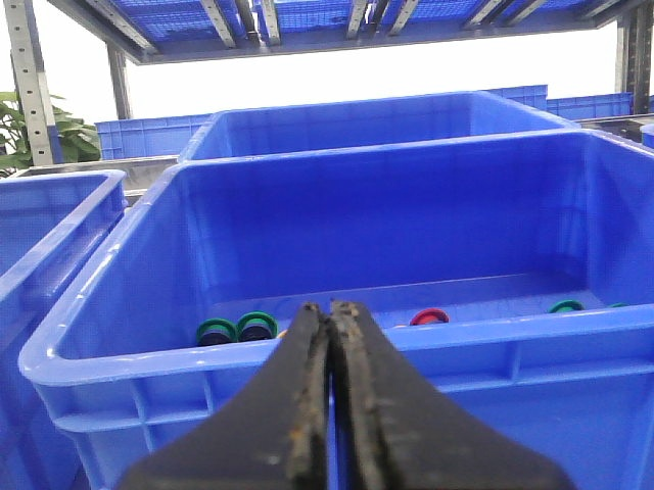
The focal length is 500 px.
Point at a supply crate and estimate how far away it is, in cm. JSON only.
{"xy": [302, 128], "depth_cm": 81.1}
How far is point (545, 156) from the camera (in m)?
0.509
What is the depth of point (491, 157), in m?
0.506
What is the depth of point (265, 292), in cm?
54.7
